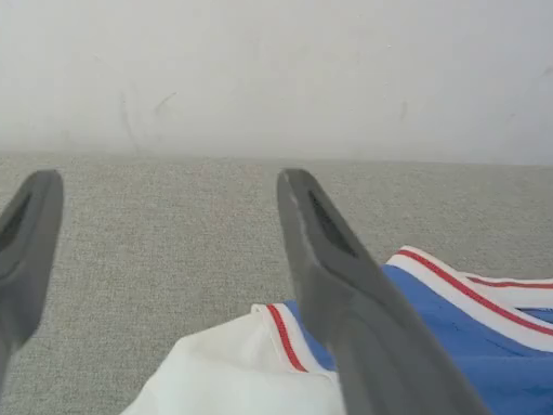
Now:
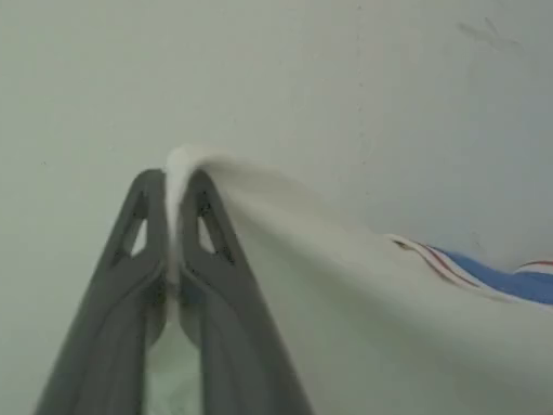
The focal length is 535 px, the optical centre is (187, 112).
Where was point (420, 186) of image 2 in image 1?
out of view
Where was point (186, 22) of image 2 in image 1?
out of view
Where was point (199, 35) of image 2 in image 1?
out of view
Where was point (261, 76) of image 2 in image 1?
out of view
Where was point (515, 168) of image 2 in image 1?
out of view
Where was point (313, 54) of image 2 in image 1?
out of view
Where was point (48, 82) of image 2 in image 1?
out of view
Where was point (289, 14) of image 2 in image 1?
out of view
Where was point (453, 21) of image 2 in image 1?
out of view
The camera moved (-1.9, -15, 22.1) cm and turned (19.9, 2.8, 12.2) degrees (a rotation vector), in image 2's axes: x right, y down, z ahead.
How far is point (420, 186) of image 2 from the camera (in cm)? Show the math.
Same point in image 1: out of view, so can't triangulate
Depth by eye ≈ 21.5 cm
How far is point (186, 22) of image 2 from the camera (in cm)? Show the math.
Same point in image 1: out of view, so can't triangulate
Depth by eye ≈ 19.6 cm
